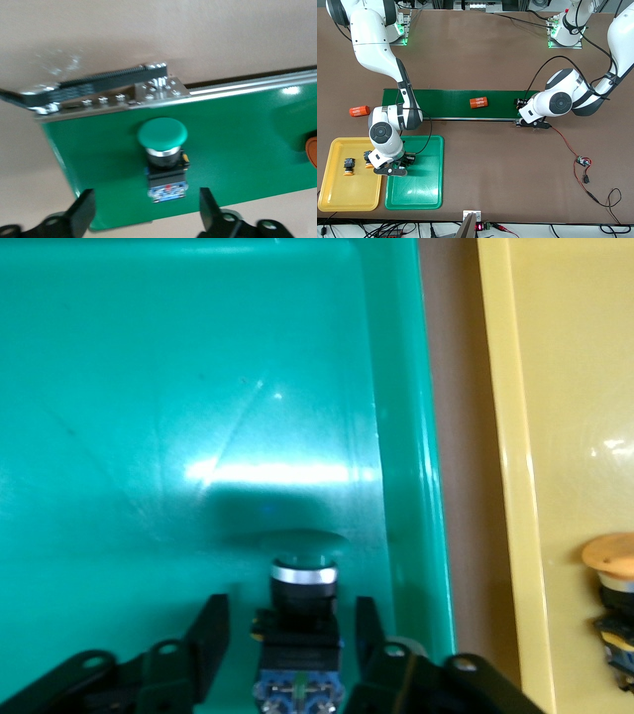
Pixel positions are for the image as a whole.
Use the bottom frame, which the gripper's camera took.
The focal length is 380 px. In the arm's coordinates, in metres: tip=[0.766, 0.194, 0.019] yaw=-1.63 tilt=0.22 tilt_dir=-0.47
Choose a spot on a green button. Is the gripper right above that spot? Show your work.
Green button: pixel (302, 581)
Where the gripper would land: (294, 617)
Offset right in the picture ≈ 0.004 m
Offset up in the picture ≈ 0.017 m
Picture right, in the arm's axes = (cos(yaw), sin(yaw)) = (cos(-1.63), sin(-1.63)) = (-0.059, -0.998)
Picture up, in the arm's axes = (-sin(yaw), cos(yaw)) = (0.998, -0.059)
Move = offset right × picture right + offset up × picture up = 0.004 × (-0.059, -0.998) + 0.017 × (0.998, -0.059) = (0.017, -0.005) m
Target = tip + move = (0.766, 0.194) + (0.017, -0.005) = (0.783, 0.189) m
Length of the move = √(0.017² + (-0.005)²) = 0.018 m
Lined up (within 0.02 m)? 0.018 < 0.02, so yes
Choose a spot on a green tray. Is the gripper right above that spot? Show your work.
Green tray: pixel (148, 386)
Where the gripper would land: (294, 617)
Offset right in the picture ≈ -0.067 m
Offset up in the picture ≈ 0.106 m
Picture right, in the arm's axes = (cos(yaw), sin(yaw)) = (cos(-1.63), sin(-1.63)) = (-0.059, -0.998)
Picture up, in the arm's axes = (-sin(yaw), cos(yaw)) = (0.998, -0.059)
Move = offset right × picture right + offset up × picture up = -0.067 × (-0.059, -0.998) + 0.106 × (0.998, -0.059) = (0.110, 0.061) m
Target = tip + move = (0.766, 0.194) + (0.110, 0.061) = (0.876, 0.255) m
Length of the move = √(0.110² + 0.061²) = 0.126 m
Lined up (within 0.02 m)? 0.126 ≥ 0.02, so no
